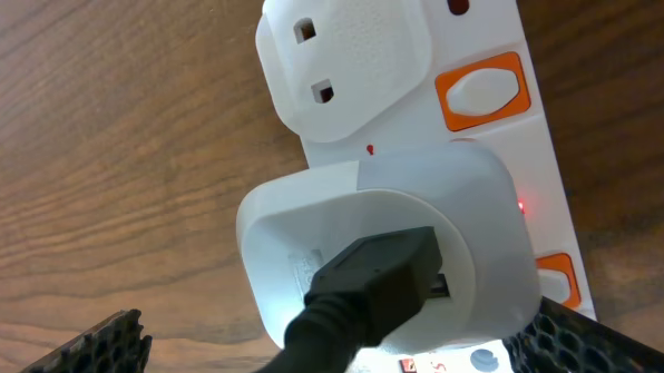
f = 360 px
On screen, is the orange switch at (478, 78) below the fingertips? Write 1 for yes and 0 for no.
0.
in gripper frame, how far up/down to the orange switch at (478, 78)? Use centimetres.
6 cm up.
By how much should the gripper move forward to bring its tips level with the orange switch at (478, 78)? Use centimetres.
Around 2 cm.
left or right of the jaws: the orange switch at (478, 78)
Right.
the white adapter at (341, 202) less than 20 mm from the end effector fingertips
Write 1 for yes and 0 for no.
0
